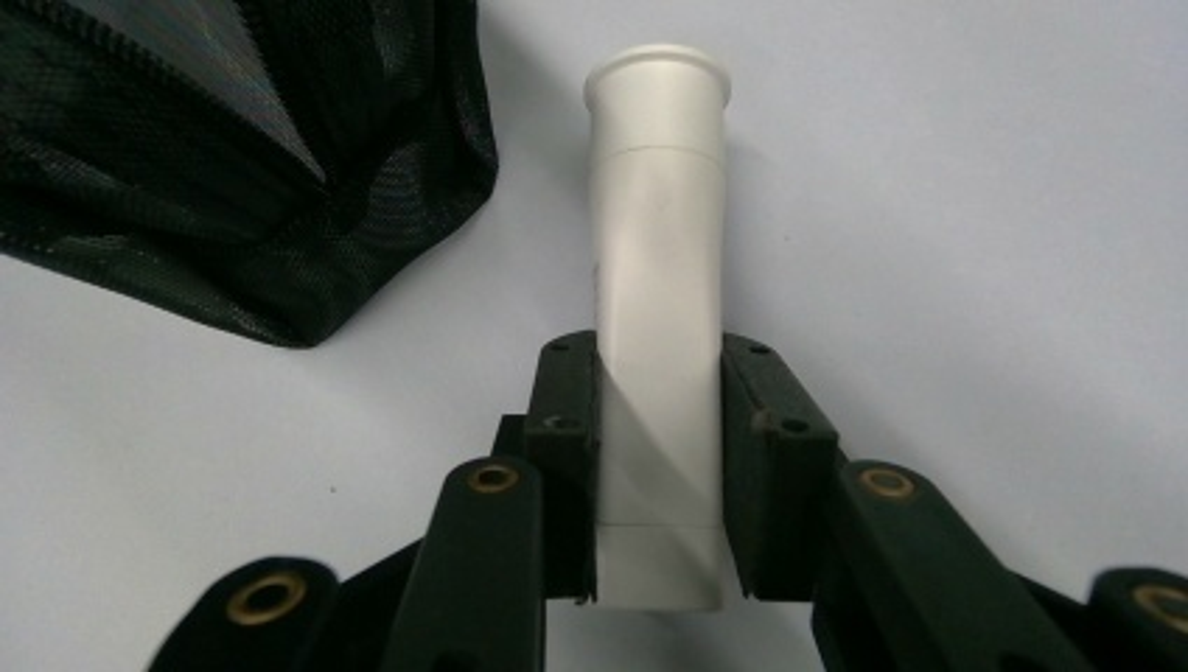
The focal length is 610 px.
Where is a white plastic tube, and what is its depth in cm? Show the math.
Position in the image: (657, 91)
Edge pixels: (657, 46), (657, 609)
Size in pixels = 609 - 46 = 563 px
Actual size ~ 7.8 cm
Depth = focal length * actual size / size in pixels = 610 * 7.8 / 563 = 8.5 cm
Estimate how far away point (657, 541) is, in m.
0.084
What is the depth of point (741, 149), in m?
0.126
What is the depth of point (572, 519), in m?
0.075
